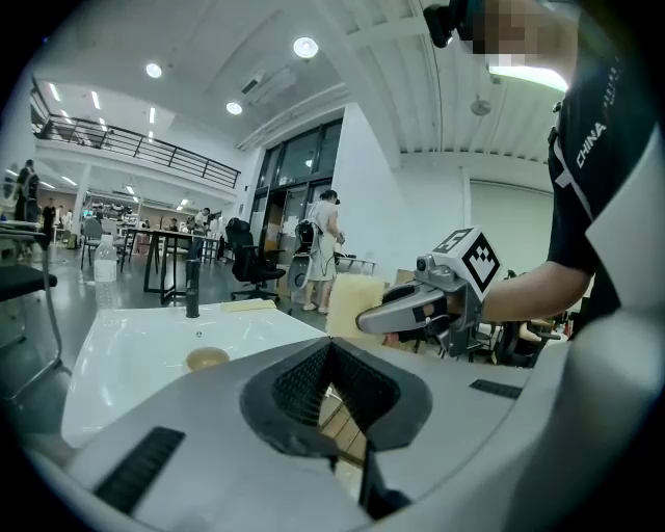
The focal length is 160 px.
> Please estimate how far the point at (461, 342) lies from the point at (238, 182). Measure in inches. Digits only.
289.4
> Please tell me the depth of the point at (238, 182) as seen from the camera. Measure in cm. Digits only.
539.5
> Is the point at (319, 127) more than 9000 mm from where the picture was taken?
no
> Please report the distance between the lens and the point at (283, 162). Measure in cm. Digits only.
457.7
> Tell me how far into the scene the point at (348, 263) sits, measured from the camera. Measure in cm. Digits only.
232.2
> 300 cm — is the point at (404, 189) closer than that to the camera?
yes
